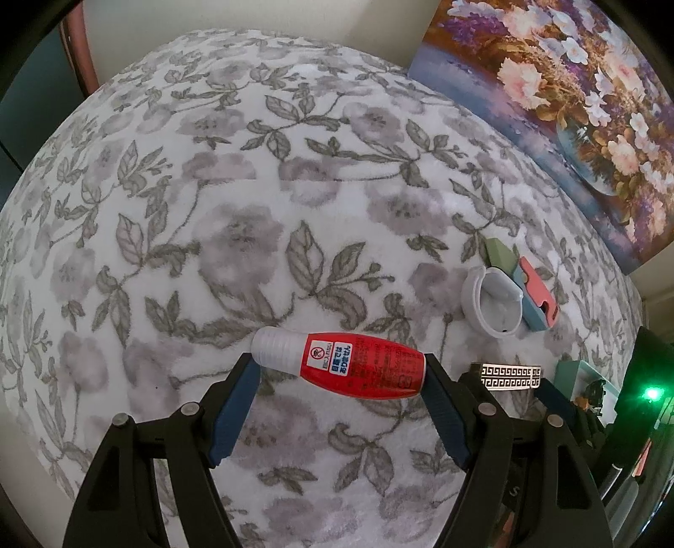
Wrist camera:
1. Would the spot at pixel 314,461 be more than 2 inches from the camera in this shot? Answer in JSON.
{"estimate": true}
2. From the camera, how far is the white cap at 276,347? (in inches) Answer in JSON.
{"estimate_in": 4.0}
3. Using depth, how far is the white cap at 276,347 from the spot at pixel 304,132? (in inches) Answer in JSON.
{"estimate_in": 7.8}
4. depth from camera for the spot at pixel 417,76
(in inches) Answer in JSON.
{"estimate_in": 10.6}
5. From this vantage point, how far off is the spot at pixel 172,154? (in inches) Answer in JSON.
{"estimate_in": 7.0}
